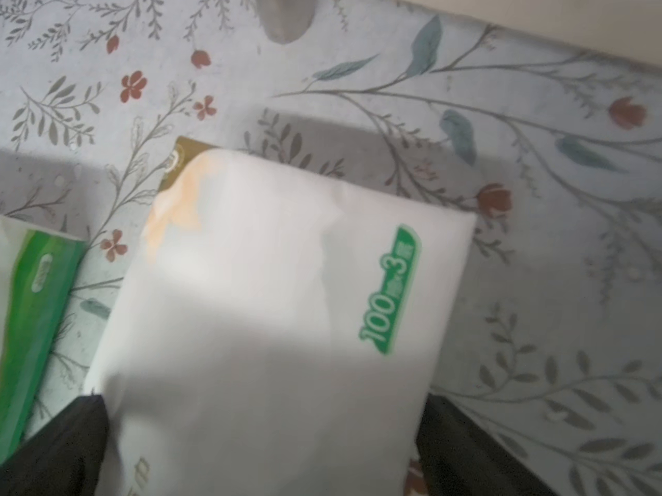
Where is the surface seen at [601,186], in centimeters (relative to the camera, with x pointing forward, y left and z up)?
(14.5, -9.3, 2.1)

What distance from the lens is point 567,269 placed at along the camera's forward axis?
141 millimetres

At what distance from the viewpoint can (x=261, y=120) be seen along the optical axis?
156mm

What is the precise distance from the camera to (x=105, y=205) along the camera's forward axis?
0.507ft

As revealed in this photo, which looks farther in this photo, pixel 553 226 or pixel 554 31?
pixel 553 226

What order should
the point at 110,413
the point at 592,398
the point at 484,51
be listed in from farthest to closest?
the point at 484,51, the point at 592,398, the point at 110,413

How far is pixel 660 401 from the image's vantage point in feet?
0.441

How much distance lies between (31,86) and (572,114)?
268mm

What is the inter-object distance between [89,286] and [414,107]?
0.167 meters

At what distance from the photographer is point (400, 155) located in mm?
150

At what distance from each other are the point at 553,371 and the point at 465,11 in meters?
0.110

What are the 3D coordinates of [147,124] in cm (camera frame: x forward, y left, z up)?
(16.0, 9.4, 5.9)

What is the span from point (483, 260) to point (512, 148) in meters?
0.042

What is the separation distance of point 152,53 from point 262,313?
0.159 m

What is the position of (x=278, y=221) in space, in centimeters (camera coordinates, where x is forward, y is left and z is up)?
(8.9, 1.4, 0.7)

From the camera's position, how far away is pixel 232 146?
0.155m

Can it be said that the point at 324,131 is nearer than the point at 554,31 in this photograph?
No

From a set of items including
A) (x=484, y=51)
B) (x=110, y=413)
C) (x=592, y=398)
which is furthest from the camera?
(x=484, y=51)

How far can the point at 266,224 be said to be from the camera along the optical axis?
0.293 feet

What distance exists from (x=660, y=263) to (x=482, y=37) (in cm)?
9.8

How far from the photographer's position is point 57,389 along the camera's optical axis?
0.144m

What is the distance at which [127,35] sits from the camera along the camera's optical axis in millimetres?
169

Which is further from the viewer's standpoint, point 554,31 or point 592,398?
point 592,398
